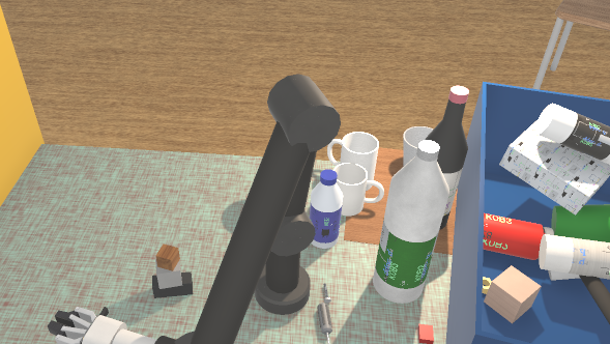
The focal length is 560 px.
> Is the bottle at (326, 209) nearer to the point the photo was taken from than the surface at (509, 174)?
yes
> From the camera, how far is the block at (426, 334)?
945 mm
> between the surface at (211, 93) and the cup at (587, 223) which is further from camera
the surface at (211, 93)
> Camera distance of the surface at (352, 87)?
2792 mm
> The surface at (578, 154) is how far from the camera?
1067 mm
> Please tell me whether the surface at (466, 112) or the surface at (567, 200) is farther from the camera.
the surface at (466, 112)
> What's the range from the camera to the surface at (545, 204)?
1205 mm
